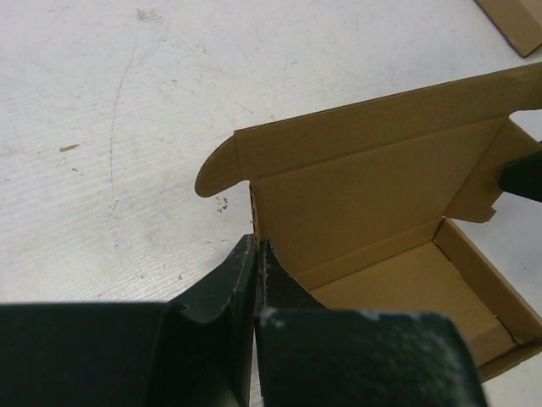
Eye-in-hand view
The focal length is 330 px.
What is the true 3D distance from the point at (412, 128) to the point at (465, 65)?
24.3 centimeters
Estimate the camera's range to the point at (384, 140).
13.3 centimeters
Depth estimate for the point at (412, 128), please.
13.3 centimeters
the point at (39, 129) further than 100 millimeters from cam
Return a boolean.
true
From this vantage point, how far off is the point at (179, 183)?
23.0 centimeters
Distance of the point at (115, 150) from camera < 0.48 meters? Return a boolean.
true
